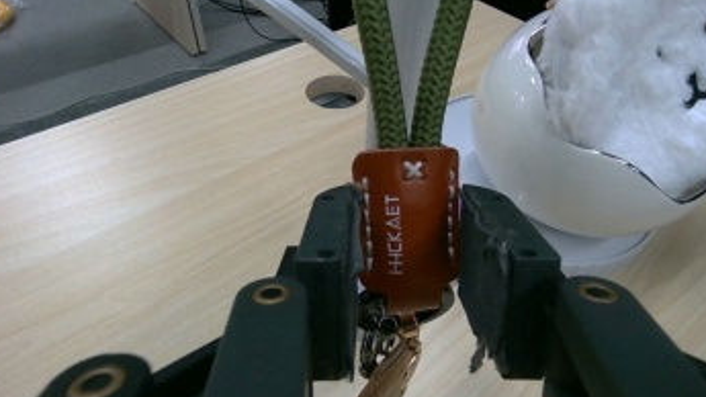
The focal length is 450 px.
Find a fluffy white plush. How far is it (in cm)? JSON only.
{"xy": [674, 58], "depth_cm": 20.6}
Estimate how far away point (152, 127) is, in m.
0.32
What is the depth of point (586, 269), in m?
0.25
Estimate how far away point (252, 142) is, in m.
0.32
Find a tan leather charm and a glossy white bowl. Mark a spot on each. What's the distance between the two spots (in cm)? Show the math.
Tan leather charm: at (406, 177), depth ≈ 9.4 cm
Glossy white bowl: at (571, 185), depth ≈ 20.9 cm
Gap in the image plane ≈ 8.6 cm
Depth gap = 20.9 - 9.4 = 11.5 cm
Distance = √(gap in the image plane² + depth gap²) = √(8.6² + 11.5²) = 14.4 cm
